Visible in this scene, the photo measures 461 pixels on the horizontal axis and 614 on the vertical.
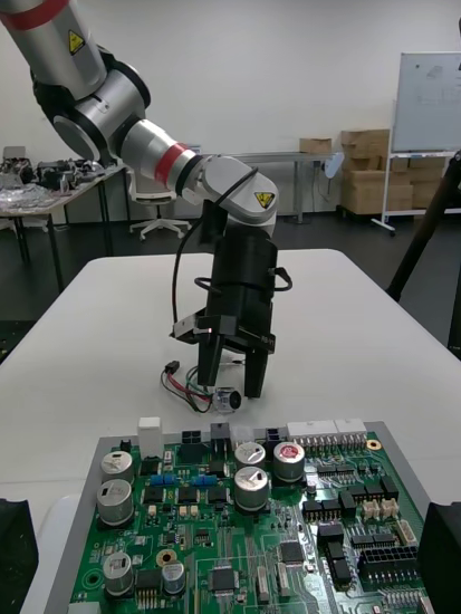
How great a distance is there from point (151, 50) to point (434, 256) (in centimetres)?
348.6

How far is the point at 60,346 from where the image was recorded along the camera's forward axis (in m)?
0.745

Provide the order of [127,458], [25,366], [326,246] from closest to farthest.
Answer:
[127,458] → [25,366] → [326,246]

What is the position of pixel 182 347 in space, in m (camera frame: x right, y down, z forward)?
(-0.080, 0.068, 0.733)

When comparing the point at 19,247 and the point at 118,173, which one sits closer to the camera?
the point at 19,247

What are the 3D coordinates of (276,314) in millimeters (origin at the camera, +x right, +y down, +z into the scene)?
(89, 14, 859)

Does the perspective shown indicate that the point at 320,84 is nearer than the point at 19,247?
No

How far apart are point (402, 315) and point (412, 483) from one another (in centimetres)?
64.4

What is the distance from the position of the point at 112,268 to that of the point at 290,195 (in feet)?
14.149

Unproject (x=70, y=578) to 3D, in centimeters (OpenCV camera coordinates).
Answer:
(-7.3, 12.4, 19.9)

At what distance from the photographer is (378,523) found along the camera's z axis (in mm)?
223

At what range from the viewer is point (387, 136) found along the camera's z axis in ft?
15.655

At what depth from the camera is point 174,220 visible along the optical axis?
15.855 ft

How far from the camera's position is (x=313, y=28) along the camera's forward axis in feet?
14.750

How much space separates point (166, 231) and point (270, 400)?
14.430 feet

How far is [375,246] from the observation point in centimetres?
407.8

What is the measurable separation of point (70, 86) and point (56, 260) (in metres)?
2.044

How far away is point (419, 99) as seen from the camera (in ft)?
13.368

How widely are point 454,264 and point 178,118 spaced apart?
125.07 inches

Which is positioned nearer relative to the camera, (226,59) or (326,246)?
(326,246)

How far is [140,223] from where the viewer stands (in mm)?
4790

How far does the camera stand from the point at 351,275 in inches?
42.37

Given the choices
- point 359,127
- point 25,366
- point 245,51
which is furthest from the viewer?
point 359,127
